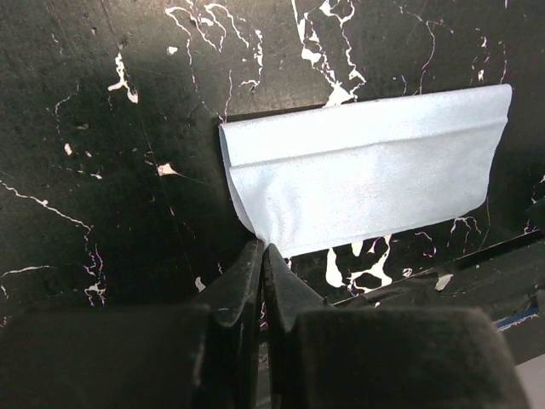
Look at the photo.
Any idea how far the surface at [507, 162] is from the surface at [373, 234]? Approx. 8.4cm.
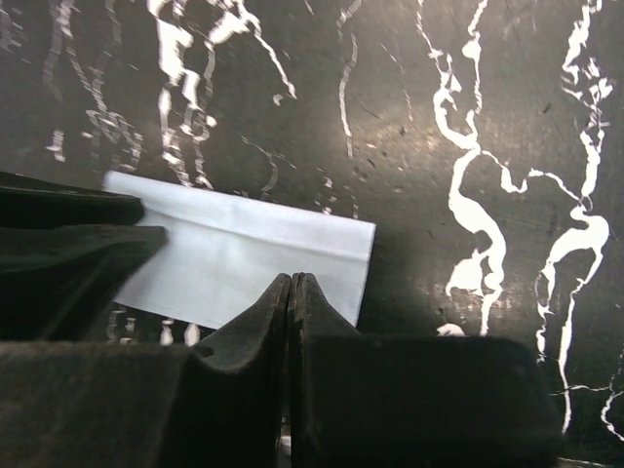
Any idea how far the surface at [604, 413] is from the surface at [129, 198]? Approx. 23.4cm.
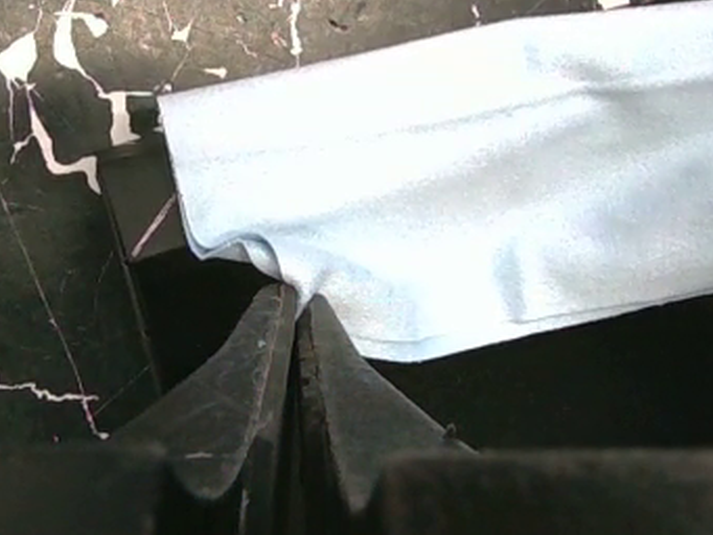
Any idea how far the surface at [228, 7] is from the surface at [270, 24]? Approx. 1.0cm.
